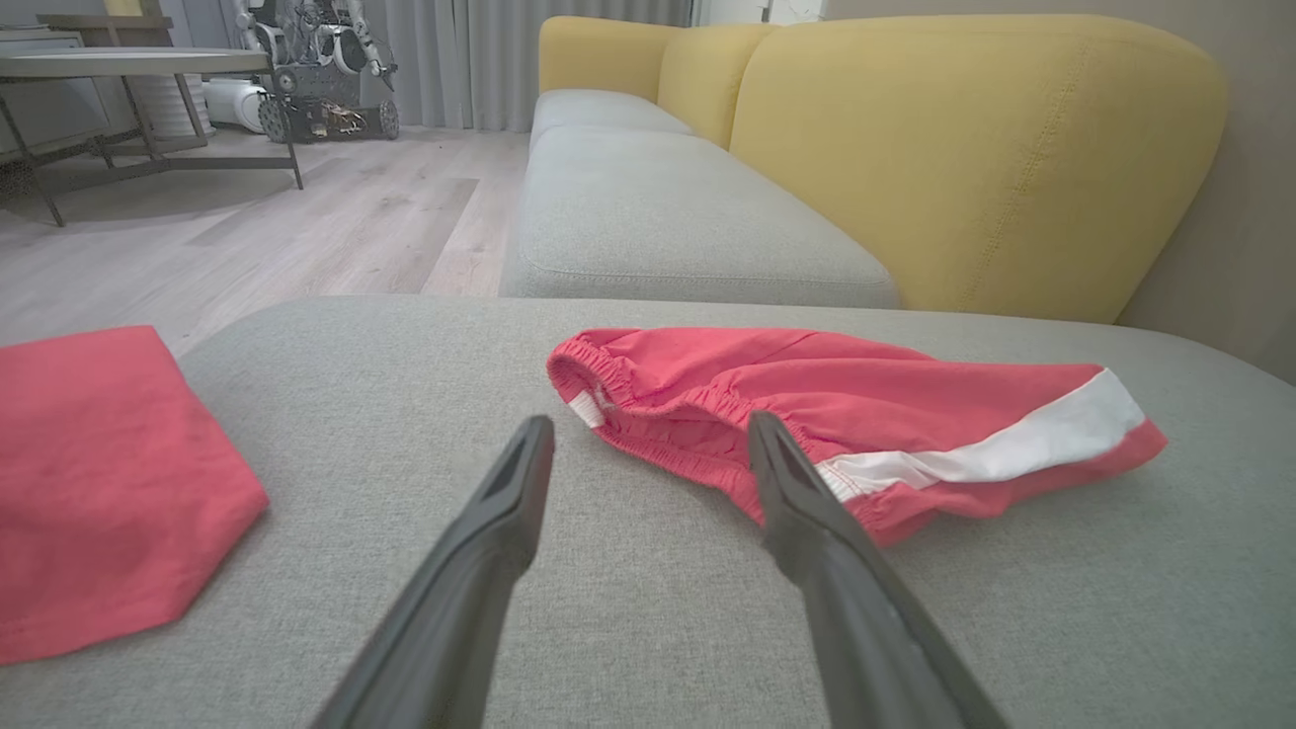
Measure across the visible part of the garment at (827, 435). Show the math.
True size ~ 30.1 cm
Endpoints: (569, 404), (1124, 471)
Size in the image = sqrt((1124 - 569)**2 + (471 - 404)**2) = 559 px
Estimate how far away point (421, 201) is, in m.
1.880
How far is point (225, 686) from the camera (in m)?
0.171
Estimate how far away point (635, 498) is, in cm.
25.2
